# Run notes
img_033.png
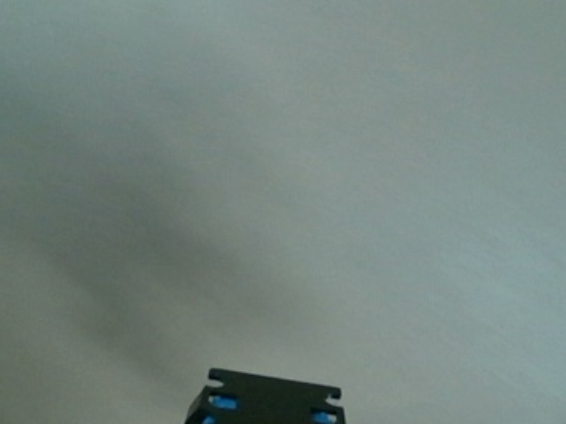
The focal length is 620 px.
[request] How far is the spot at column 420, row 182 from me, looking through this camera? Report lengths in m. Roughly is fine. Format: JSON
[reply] {"estimate_m": 0.27}
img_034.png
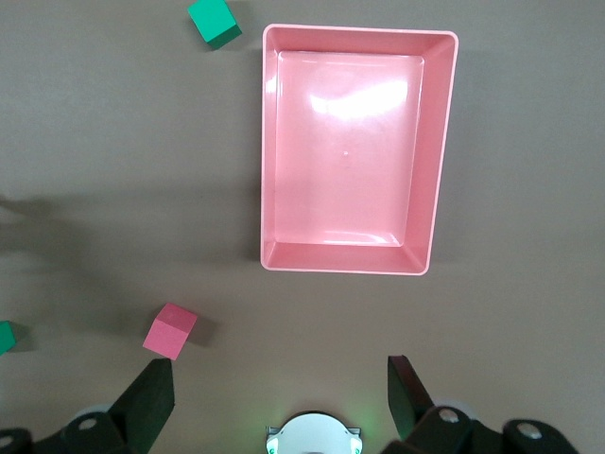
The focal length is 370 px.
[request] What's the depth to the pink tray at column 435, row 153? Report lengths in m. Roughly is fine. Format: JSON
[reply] {"estimate_m": 0.50}
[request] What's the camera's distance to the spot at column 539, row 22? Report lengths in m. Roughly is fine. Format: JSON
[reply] {"estimate_m": 0.53}
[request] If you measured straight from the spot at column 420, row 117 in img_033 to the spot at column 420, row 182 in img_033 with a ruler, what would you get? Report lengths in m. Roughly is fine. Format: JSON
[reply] {"estimate_m": 0.03}
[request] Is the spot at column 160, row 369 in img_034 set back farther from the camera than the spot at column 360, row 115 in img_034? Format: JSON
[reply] {"estimate": false}
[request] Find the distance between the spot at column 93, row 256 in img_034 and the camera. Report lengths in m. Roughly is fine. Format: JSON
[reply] {"estimate_m": 0.63}
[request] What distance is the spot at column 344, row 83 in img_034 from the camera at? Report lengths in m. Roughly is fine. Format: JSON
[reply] {"estimate_m": 0.55}
